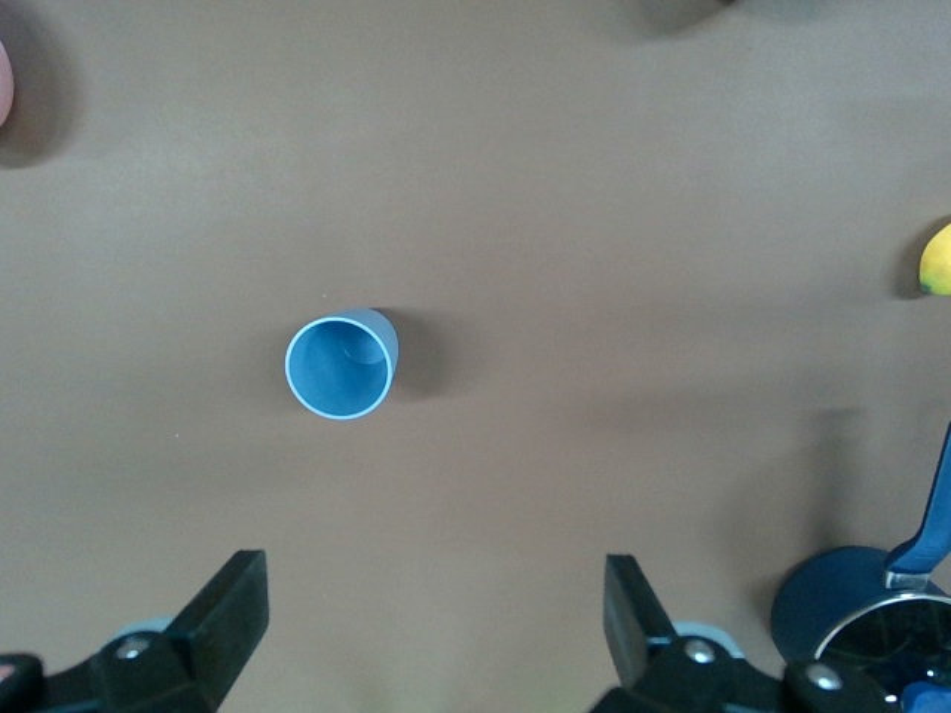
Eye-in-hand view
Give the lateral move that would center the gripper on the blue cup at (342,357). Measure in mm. 109 to the left
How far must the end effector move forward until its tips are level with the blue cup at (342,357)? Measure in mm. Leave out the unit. 360
